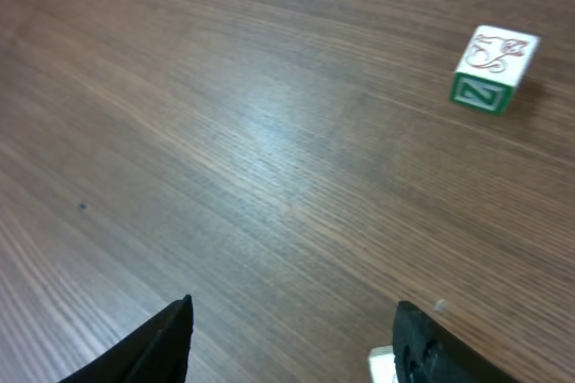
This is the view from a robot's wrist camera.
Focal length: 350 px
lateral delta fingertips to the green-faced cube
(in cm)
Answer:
10.7 cm to the right.
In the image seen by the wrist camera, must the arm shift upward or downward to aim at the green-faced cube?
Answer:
Up.
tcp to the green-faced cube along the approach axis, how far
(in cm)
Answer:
12.1 cm.
